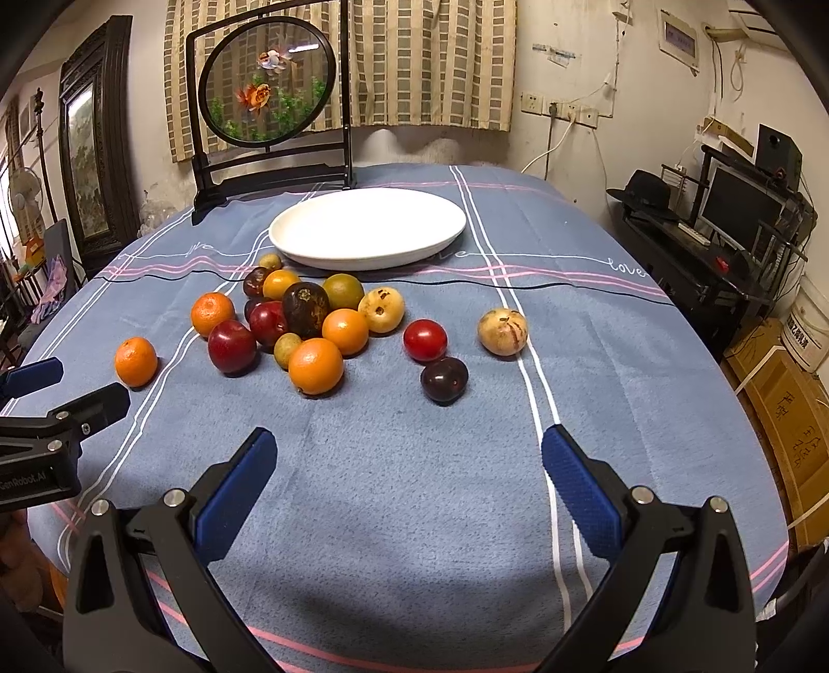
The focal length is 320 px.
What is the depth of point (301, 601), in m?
0.108
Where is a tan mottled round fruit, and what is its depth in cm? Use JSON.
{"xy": [384, 307], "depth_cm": 24.8}
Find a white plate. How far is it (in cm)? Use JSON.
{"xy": [372, 228], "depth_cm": 41.8}
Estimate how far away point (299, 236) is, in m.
0.394
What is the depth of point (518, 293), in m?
0.297
